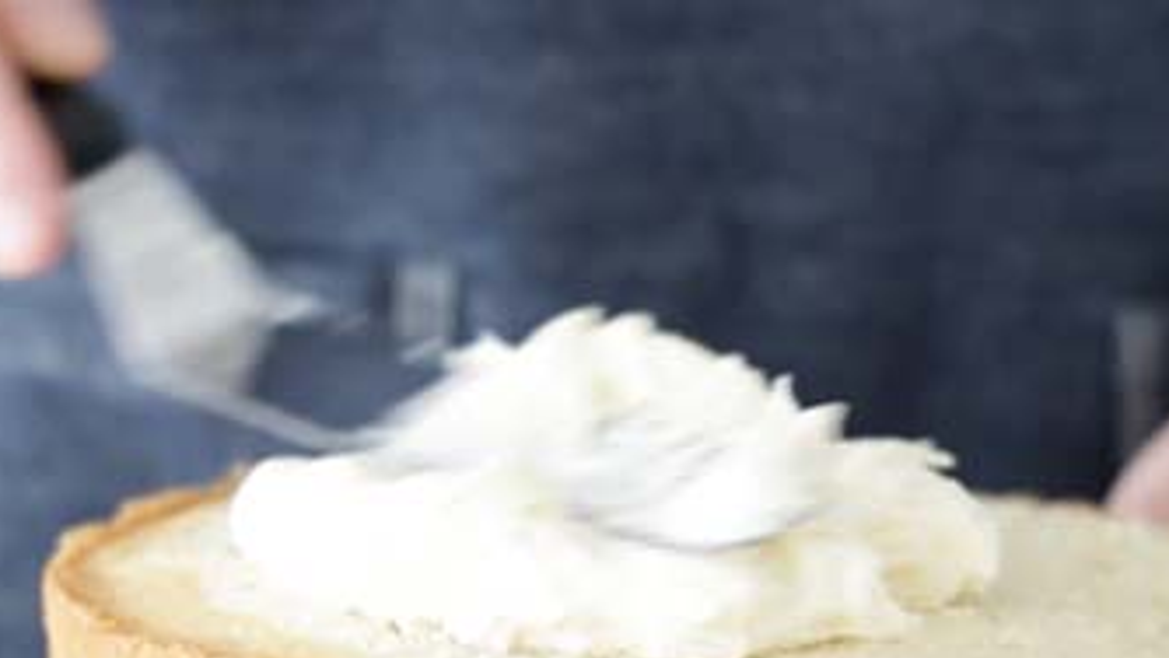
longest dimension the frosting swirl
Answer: 118 mm.
